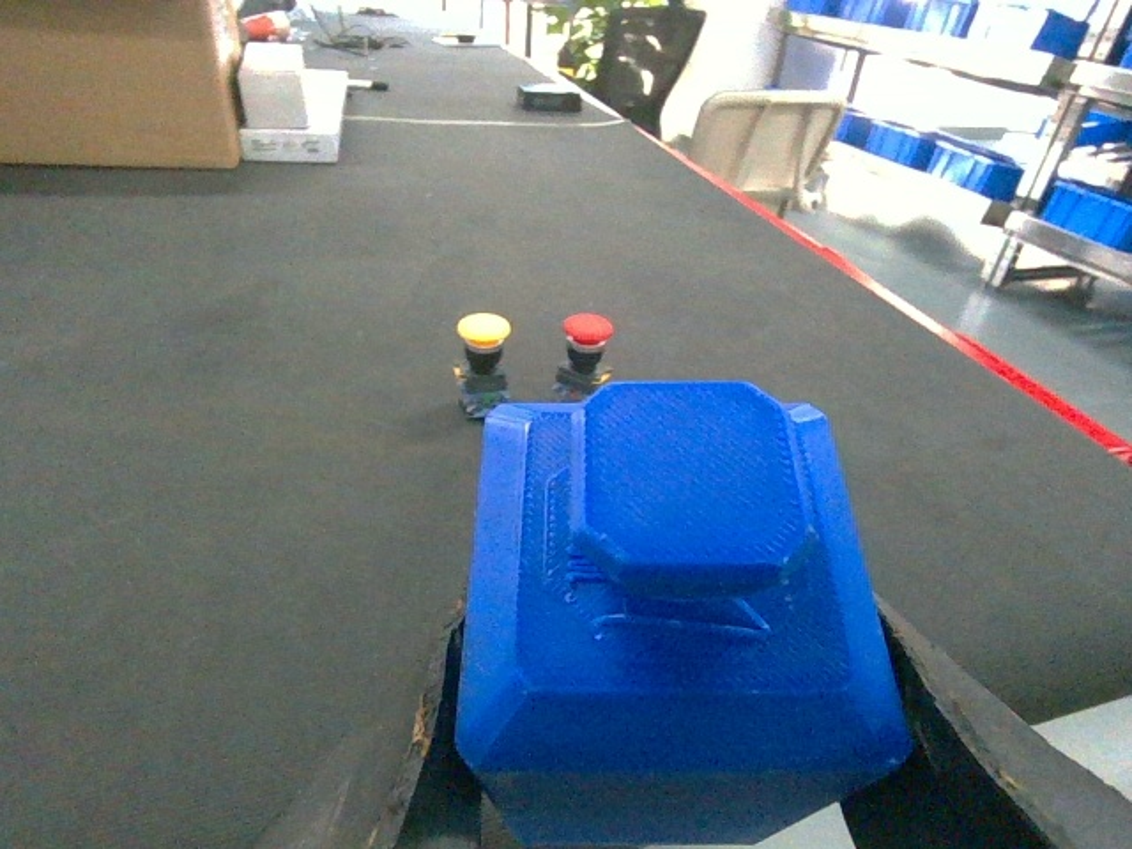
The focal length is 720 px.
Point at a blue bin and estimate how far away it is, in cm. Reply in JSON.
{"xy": [678, 673], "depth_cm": 6.6}
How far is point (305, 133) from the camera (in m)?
1.087
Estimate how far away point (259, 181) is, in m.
1.016
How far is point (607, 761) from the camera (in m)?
0.068
